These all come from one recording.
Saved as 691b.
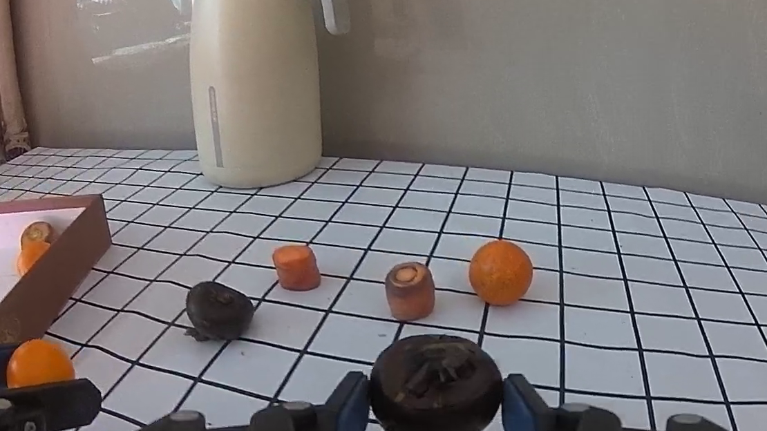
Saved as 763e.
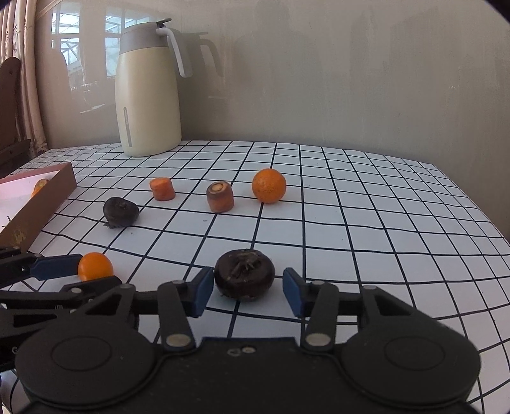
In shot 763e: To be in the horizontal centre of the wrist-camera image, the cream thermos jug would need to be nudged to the right.
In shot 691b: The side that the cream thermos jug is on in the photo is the left.
